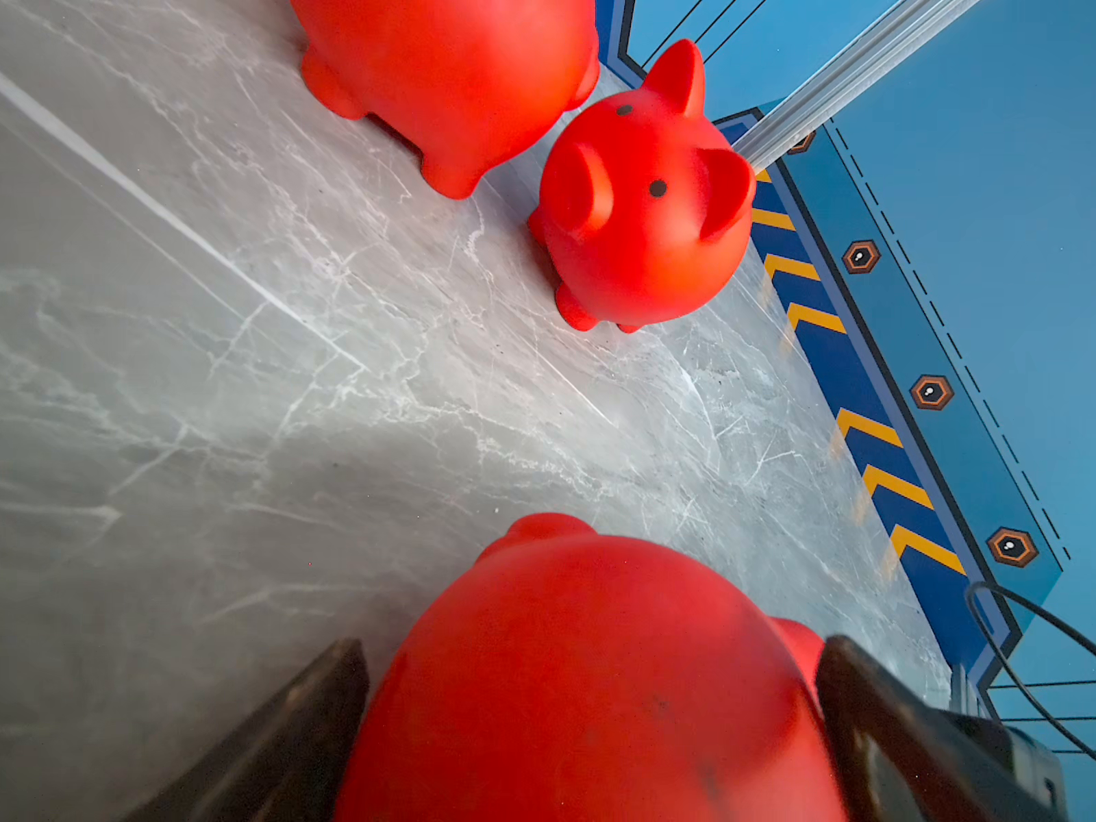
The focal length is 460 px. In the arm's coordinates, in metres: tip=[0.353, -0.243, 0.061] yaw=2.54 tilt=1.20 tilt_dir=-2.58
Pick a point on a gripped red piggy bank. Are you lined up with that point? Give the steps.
Gripped red piggy bank: at (638, 220)
Going straight down, the gripper lands at: (595, 664)
Gap right in the image ≈ 0.024 m
Gap up in the image ≈ 0.152 m
Image right, in the arm's axes = (cos(yaw), sin(yaw)) = (cos(2.54), sin(2.54)) = (-0.824, 0.566)
Image up, in the arm's axes = (-sin(yaw), cos(yaw)) = (-0.566, -0.824)
Move = gap right × image right + gap up × image up = 0.024 × (-0.824, 0.566) + 0.152 × (-0.566, -0.824) = (-0.106, -0.112) m
Goal = tip + move = (0.353, -0.243) + (-0.106, -0.112) = (0.247, -0.355) m
Length of the move = √((-0.106)² + (-0.112)²) = 0.154 m
Lined up (within 0.02 m)? 0.154 ≥ 0.02, so no
